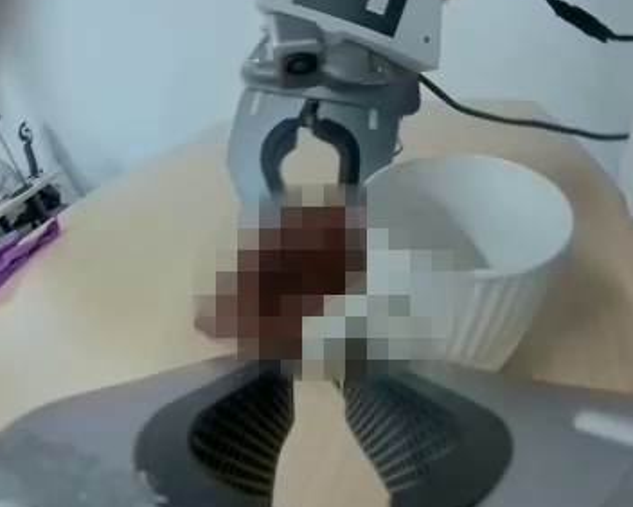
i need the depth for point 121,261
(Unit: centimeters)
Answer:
Roughly 29.0 centimeters from the viewpoint.
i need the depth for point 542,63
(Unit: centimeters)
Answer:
Roughly 44.9 centimeters from the viewpoint.
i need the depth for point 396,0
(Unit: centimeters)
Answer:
Roughly 8.9 centimeters from the viewpoint.
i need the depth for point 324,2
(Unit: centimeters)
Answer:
Roughly 9.0 centimeters from the viewpoint.
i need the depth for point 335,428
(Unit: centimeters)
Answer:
Roughly 15.0 centimeters from the viewpoint.
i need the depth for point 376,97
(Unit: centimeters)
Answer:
Roughly 13.5 centimeters from the viewpoint.
